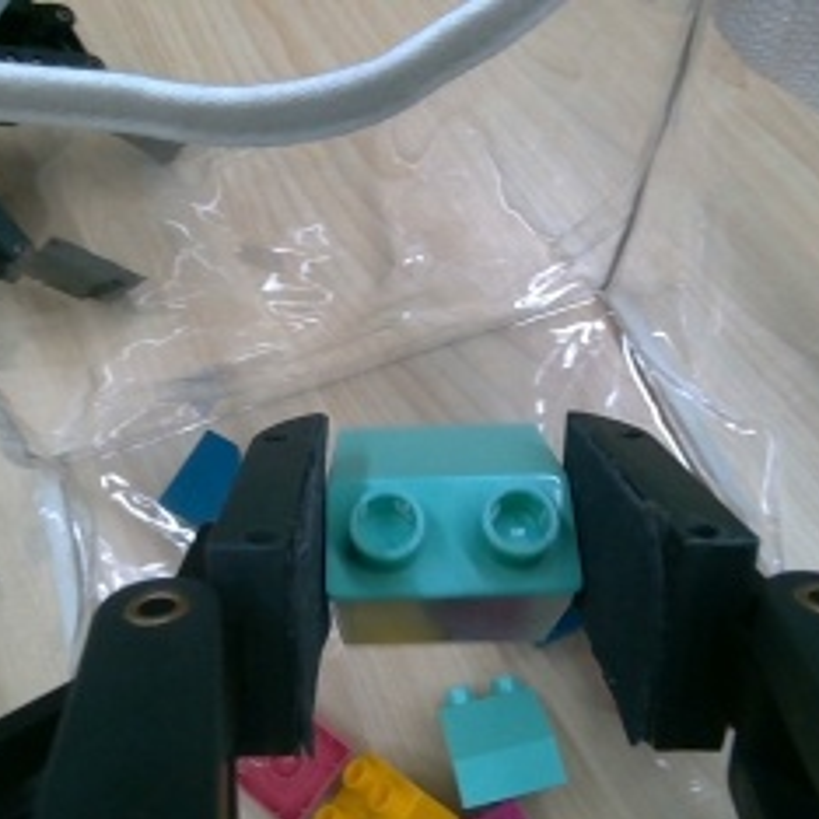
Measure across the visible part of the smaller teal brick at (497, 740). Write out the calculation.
Physical span ≈ 3.3 cm
Edges: (450, 753), (555, 726)
Span in pixels = √((555 − 450)² + (753 − 726)²) = 108 px
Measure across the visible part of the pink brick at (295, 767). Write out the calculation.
Physical span ≈ 3.1 cm
Edges: (261, 802), (330, 733)
Span in pixels = √((330 − 261)² + (802 − 733)²) = 98 px
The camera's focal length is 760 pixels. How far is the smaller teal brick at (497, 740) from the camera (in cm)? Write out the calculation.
Distance from the camera = focal length × physical span ÷ span in pixels = 760 × 3.3 ÷ 108 = 23.2 cm
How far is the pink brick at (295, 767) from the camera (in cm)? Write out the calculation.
Distance from the camera = focal length × physical span ÷ span in pixels = 760 × 3.1 ÷ 98 = 24.0 cm
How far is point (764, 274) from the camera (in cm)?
31.4
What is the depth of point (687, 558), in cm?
7.0
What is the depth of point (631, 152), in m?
0.341
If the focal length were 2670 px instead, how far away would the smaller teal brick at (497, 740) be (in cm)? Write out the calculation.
Distance from the camera = focal length × physical span ÷ span in pixels = 2670 × 3.3 ÷ 108 = 81.6 cm
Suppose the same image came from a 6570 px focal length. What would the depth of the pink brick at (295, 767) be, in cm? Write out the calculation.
Distance from the camera = focal length × physical span ÷ span in pixels = 6570 × 3.1 ÷ 98 = 207.8 cm
